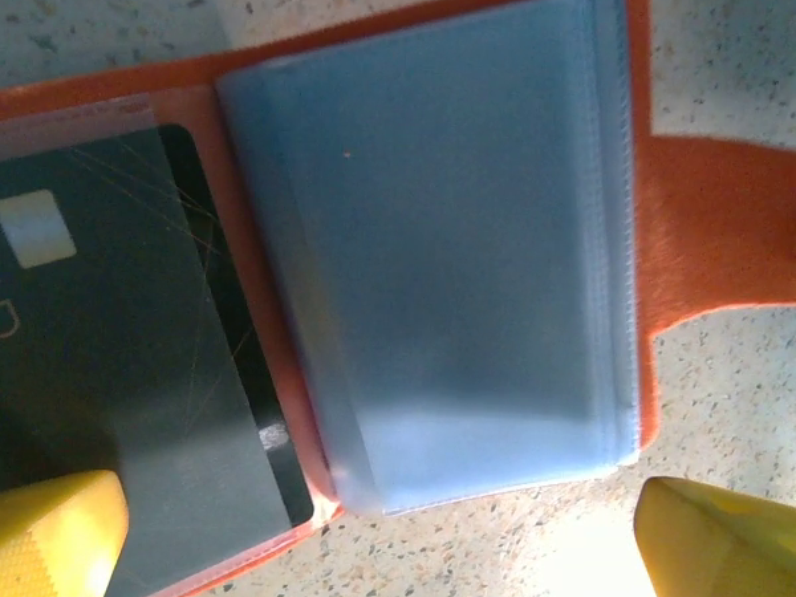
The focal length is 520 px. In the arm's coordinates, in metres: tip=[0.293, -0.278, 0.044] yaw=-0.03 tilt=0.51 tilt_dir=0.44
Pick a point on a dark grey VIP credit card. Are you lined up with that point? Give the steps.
Dark grey VIP credit card: pixel (104, 348)
Spot straight below the gripper: (339, 455)
Error right in the picture ~ -0.042 m
Error up in the picture ~ 0.029 m
Picture right, in the arm's axes = (cos(yaw), sin(yaw)) = (cos(-0.03), sin(-0.03)) = (1.000, -0.030)
Picture up, in the arm's axes = (-sin(yaw), cos(yaw)) = (0.030, 1.000)
Move = error right * picture right + error up * picture up = -0.042 * (1.000, -0.030) + 0.029 * (0.030, 1.000) = (-0.041, 0.030) m
Target = tip + move = (0.293, -0.278) + (-0.041, 0.030) = (0.252, -0.248) m
Length of the move = sqrt((-0.041)**2 + 0.030**2) = 0.051 m
Lined up (within 0.02 m)? 0.051 >= 0.02, so no
